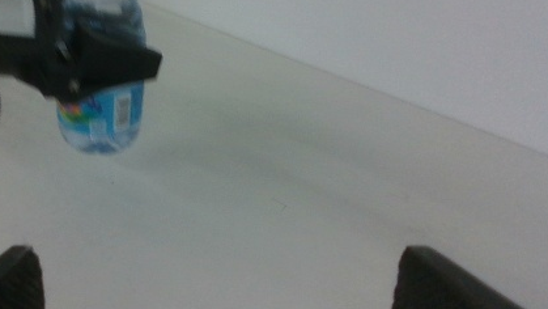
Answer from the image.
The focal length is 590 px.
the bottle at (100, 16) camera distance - 38.5 centimetres
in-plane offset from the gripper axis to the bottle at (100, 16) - Left by 6.7 centimetres, up by 0.4 centimetres
